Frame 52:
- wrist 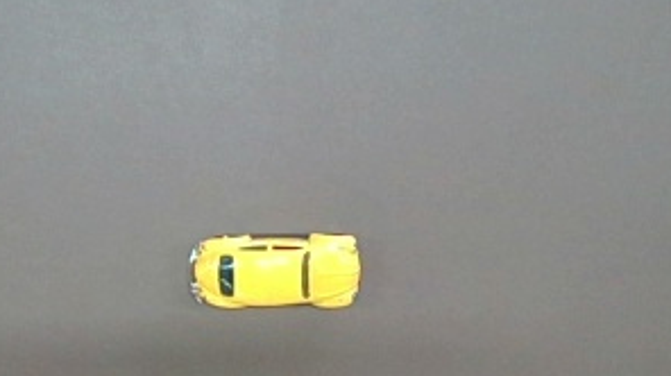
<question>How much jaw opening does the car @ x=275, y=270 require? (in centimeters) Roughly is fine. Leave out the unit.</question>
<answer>4</answer>
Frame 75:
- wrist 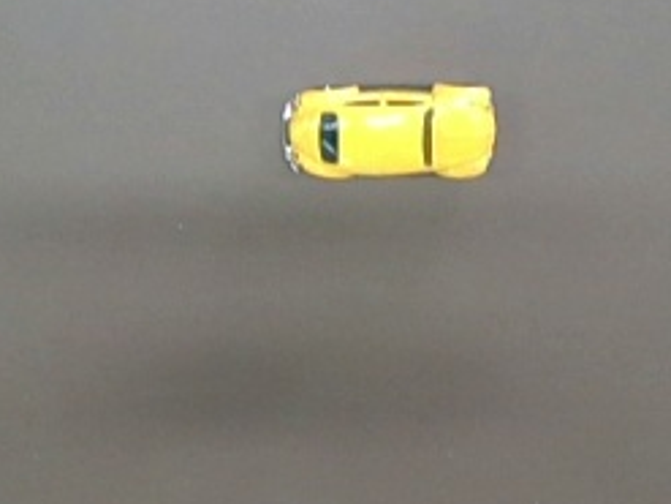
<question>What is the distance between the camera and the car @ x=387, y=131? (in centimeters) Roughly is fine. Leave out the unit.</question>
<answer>53</answer>
